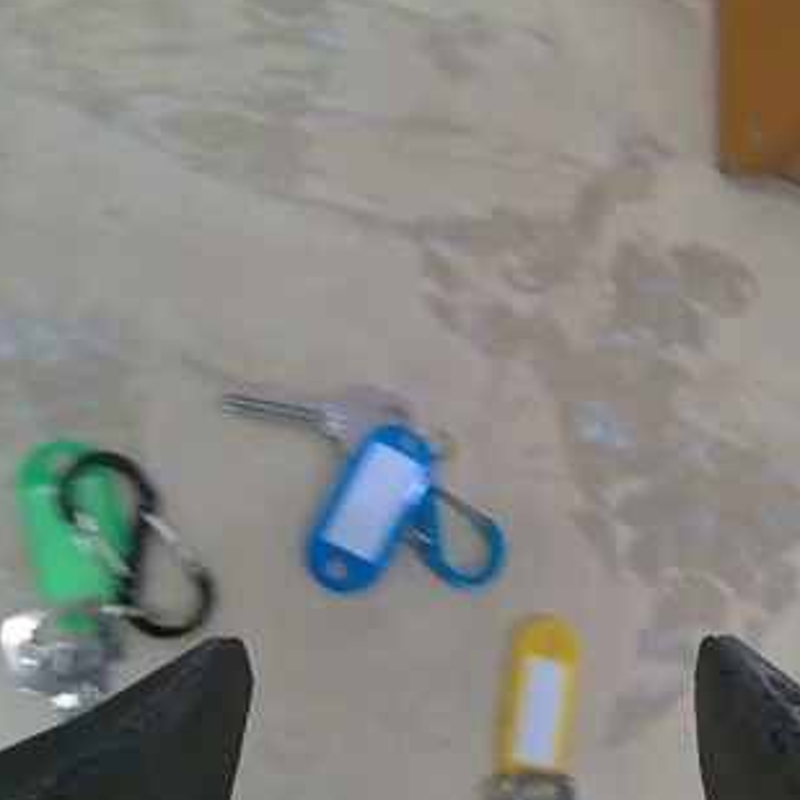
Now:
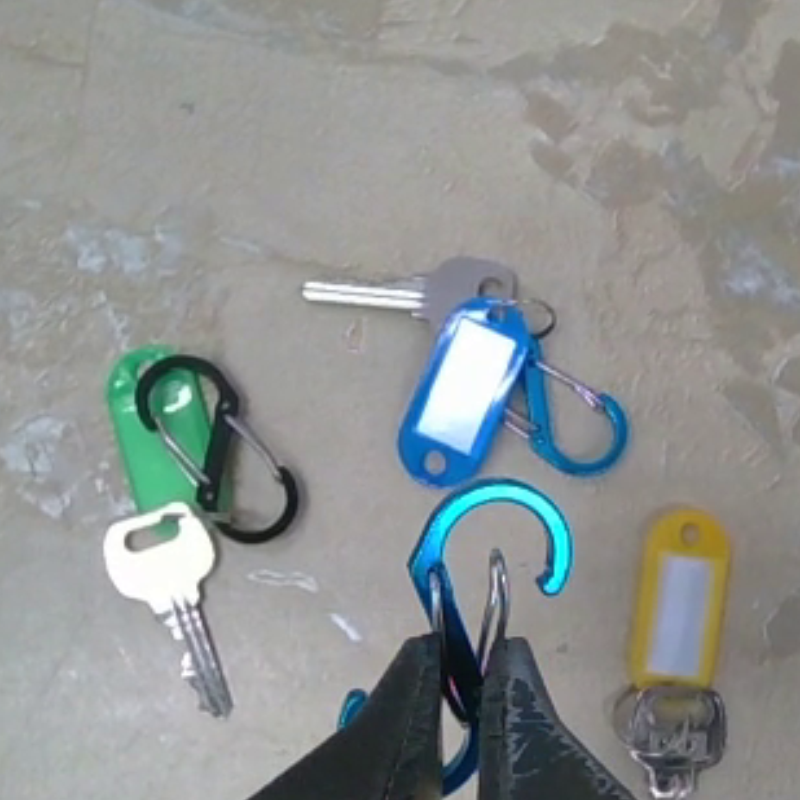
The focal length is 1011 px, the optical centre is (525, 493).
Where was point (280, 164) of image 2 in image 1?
[202, 280]
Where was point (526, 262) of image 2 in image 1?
[419, 396]
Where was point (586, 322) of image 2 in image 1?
[467, 452]
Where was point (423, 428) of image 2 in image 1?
[329, 535]
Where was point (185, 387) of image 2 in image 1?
[106, 482]
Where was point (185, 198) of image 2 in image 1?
[106, 299]
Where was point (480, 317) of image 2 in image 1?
[388, 439]
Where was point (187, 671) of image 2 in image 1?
hidden
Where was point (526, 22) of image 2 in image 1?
[424, 189]
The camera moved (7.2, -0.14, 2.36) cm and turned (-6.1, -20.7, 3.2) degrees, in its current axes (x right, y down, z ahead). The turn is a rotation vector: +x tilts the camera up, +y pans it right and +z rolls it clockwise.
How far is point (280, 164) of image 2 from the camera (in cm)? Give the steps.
In image 1: (202, 280)
Lens distortion: small
With the camera's turn undone = (202, 280) rotated by (6.1, 20.7, -3.2) degrees = (560, 185)
Disparity in x = 560 - 280 = 280 px
Pixels from centre = 560 - 525 = 35 px
Depth = (focal length · move right - pixels from centre · move ahead) / disparity = (1011 · 7.2 - 35 · 2.36) / 280 = (7279.2 - 82.6) / 280 = 7196.6 / 280 = 25.7 cm
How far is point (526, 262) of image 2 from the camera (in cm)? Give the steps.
In image 1: (419, 396)
Lens distortion: small
With the camera's turn undone = (419, 396) rotated by (6.1, 20.7, -3.2) degrees = (783, 276)
Disparity in x = 783 - 526 = 257 px
Pixels from centre = 783 - 525 = 258 px
Depth = (focal length · move right - pixels from centre · move ahead) / disparity = (1011 · 7.2 - 258 · 2.36) / 257 = (7279.2 - 608.88) / 257 = 6670.32 / 257 = 26.0 cm
